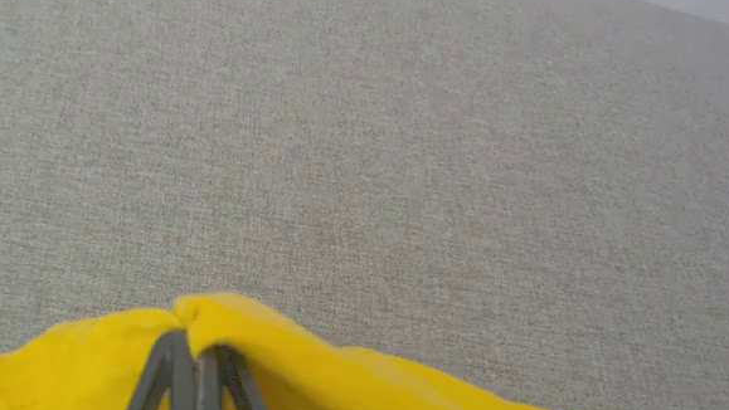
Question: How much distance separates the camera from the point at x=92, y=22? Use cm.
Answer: 25.3 cm

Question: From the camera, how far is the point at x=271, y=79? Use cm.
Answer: 25.8 cm

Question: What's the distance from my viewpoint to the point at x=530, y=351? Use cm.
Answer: 20.8 cm

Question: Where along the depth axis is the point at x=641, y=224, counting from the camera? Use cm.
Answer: 26.4 cm

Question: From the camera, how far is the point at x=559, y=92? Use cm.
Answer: 31.1 cm

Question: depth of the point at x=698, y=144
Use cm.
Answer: 31.3 cm

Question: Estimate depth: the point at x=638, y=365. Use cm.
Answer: 21.8 cm

